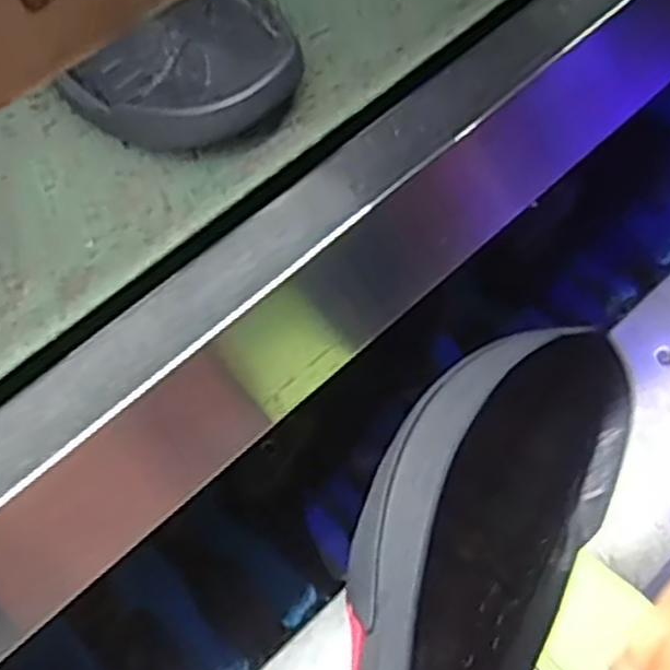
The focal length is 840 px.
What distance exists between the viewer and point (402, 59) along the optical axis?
48.6 centimetres

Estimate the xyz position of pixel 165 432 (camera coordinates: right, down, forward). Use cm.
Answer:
(-16.6, 9.8, 85.5)

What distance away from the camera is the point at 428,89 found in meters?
0.454

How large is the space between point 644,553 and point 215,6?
21.72 inches

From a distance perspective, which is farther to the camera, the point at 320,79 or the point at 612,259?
the point at 612,259

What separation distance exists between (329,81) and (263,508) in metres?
0.428

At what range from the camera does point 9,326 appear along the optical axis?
16.36 inches

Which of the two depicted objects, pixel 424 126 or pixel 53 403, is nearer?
pixel 53 403

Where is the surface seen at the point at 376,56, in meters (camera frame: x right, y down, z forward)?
(0.025, -0.152, 0.488)

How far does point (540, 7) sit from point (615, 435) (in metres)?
0.259

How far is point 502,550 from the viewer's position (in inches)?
13.09

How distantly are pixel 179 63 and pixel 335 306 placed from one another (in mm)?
398

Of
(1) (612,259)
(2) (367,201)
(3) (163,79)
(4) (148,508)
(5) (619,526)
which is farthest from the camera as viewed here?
(1) (612,259)

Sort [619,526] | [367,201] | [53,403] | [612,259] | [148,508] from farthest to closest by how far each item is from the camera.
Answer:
[612,259], [148,508], [619,526], [367,201], [53,403]

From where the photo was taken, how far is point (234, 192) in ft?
1.465

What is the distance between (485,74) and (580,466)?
0.213 m

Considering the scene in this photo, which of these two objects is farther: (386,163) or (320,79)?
(320,79)

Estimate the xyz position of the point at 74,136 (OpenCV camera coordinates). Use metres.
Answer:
(-0.138, -0.105, 0.492)

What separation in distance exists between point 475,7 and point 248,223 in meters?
0.192

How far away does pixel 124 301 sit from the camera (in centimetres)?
41.4

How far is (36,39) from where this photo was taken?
0.140 metres

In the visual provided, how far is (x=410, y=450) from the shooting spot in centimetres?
28.9

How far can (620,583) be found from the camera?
682 mm
